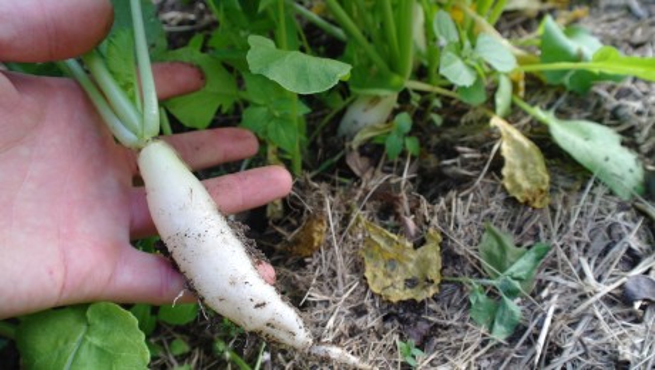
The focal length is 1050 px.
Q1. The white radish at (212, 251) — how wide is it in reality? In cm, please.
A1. 3.1

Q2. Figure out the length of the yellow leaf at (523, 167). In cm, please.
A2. 5.5

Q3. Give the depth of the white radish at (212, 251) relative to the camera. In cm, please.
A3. 50.6

